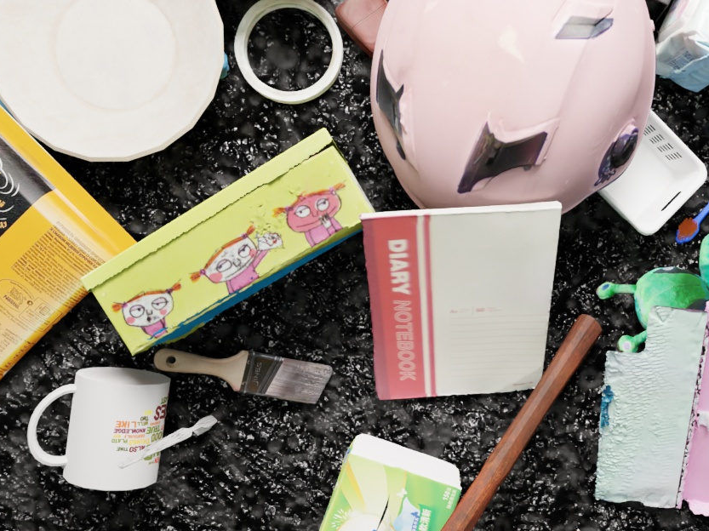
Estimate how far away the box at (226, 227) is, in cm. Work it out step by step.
Opposite edges: (111, 320), (352, 171)
Real size across the view: about 23.4 cm
Size in pixels = sqrt((352 - 111)^2 + (320 - 171)^2) = 283 px
Focal length: about 780 px
Depth = focal length * real size / size in pixels = 780 * 23.4 / 283 = 64.5 cm
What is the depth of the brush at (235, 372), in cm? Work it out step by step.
Opposite edges: (154, 356), (325, 386)
Real size across the view: about 15.1 cm
Size in pixels = sqrt((325 - 154)^2 + (386 - 356)^2) = 174 px
Depth = focal length * real size / size in pixels = 780 * 15.1 / 174 = 67.7 cm
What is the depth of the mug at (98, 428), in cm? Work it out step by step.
Opposite edges: (27, 428), (163, 428)
Real size across the view: about 11.5 cm
Size in pixels = 163 - 27 = 136 px
Depth = focal length * real size / size in pixels = 780 * 11.5 / 136 = 66.0 cm
